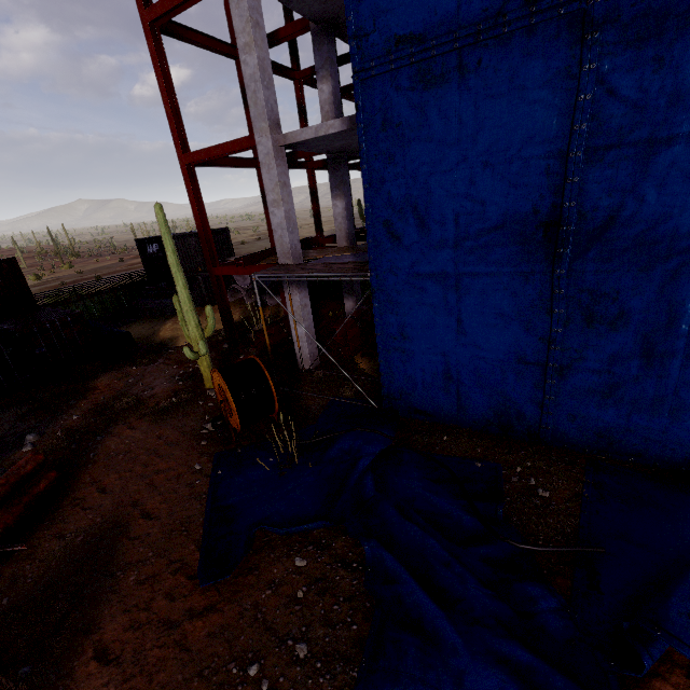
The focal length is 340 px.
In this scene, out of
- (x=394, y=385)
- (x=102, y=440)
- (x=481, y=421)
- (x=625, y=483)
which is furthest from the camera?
(x=102, y=440)

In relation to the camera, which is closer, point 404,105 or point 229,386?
point 404,105

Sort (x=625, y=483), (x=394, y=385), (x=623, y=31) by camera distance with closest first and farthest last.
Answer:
(x=623, y=31) → (x=625, y=483) → (x=394, y=385)

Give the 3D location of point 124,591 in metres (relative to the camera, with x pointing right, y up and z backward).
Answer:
(-3.79, -4.23, -5.93)

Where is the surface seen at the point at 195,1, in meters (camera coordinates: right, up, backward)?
(-4.43, 10.19, -10.23)

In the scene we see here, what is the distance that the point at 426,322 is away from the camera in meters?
8.20

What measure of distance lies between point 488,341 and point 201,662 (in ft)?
24.4

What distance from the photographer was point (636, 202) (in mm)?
5598

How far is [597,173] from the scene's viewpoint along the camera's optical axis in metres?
5.69

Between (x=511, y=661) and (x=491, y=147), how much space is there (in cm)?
782

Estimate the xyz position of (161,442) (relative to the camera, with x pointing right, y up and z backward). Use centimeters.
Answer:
(-527, -280, -989)

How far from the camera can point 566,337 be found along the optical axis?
6.86 metres

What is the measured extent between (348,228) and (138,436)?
1083 centimetres

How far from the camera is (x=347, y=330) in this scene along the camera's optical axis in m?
13.0

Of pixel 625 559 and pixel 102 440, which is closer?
pixel 625 559

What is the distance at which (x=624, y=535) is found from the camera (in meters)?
5.73

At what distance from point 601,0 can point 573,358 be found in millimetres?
5662

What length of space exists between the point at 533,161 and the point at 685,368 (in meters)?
4.55

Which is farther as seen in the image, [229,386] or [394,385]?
[394,385]

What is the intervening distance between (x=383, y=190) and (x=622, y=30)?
13.8 feet

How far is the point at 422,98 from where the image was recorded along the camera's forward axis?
255 inches

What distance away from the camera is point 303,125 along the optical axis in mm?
17953

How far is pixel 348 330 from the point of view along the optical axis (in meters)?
12.9
